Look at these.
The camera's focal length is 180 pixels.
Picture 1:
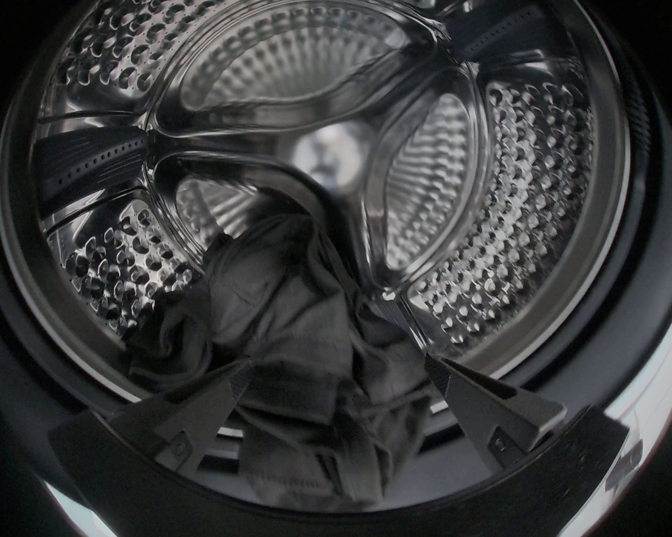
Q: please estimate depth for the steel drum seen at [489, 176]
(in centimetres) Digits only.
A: 21.5
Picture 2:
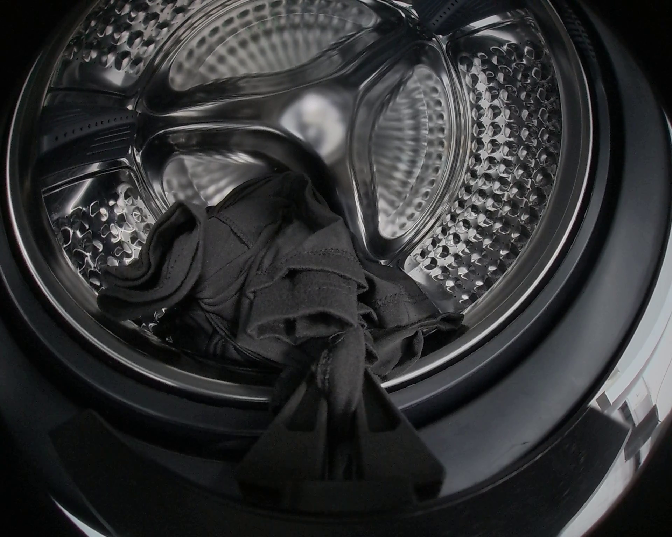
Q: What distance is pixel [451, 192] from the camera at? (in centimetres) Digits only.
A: 26.4
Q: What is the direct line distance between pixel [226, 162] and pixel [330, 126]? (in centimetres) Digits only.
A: 14.8
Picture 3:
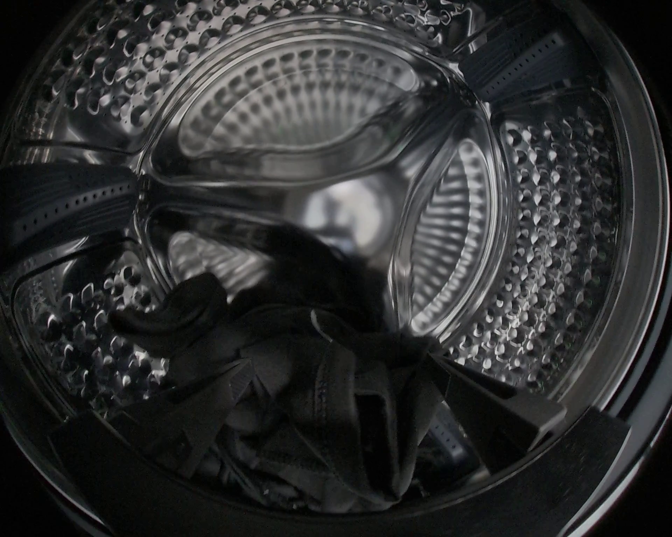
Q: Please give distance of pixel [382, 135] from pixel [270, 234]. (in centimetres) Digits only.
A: 14.9
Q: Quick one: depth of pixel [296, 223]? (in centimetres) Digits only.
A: 16.8
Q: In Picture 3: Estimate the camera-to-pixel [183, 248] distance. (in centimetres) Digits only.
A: 18.0
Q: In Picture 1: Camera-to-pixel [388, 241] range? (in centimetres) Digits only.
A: 26.8
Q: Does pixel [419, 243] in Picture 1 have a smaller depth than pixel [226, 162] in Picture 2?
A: Nope
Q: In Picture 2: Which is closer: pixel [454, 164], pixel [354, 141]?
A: pixel [354, 141]
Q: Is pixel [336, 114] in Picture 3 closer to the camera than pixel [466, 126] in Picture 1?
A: Yep
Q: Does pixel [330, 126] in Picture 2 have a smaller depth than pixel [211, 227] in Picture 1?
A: Yep
